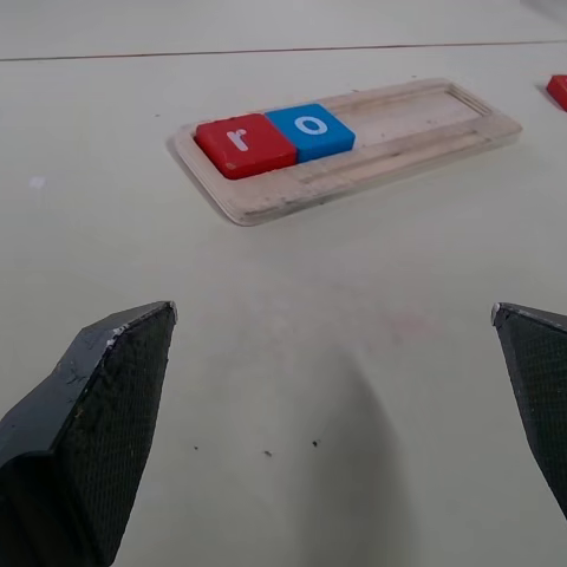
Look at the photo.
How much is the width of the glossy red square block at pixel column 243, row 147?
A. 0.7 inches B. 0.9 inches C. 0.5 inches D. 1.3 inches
D.
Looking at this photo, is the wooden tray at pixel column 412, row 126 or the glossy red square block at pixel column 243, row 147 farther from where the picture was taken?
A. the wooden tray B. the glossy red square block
A.
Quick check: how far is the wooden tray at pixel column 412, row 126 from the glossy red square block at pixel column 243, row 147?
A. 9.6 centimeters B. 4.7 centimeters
A.
